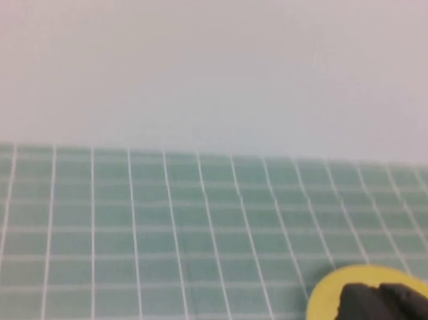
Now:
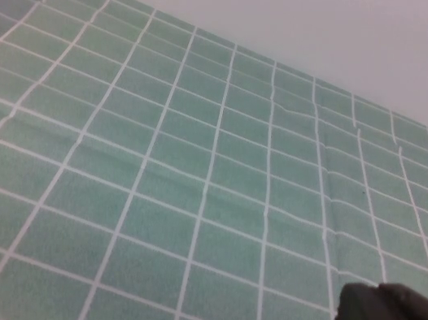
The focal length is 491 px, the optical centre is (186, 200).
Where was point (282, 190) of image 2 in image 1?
[151, 296]
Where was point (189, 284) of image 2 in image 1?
out of view
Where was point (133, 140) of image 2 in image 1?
[28, 308]
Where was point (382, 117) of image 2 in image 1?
[224, 171]
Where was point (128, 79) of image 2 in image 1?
[11, 242]
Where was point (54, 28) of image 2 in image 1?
out of view
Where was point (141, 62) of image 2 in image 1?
[17, 217]
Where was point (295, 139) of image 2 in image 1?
[156, 235]
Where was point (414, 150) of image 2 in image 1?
[252, 195]
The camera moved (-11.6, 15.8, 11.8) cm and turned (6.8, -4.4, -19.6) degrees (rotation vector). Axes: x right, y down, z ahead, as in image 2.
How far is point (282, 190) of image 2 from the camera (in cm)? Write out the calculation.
Same point in image 1: (151, 296)
Lens distortion: small
Without the rotation = (151, 296) rotated by (-6.8, 4.4, 19.6) degrees = (147, 345)
Disparity in y = 345 - 190 = 155 px
Pixels from centre = 345 - 200 = 145 px
Depth = (focal length · move down - pixels from centre · move ahead) / disparity = (491 · 15.8 - 145 · 11.8) / 155 = (7757.8 - 1711) / 155 = 6046.8 / 155 = 39.0 cm
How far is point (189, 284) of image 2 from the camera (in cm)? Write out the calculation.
Same point in image 1: out of view, so can't triangulate
Estimated depth ≈ 28.8 cm
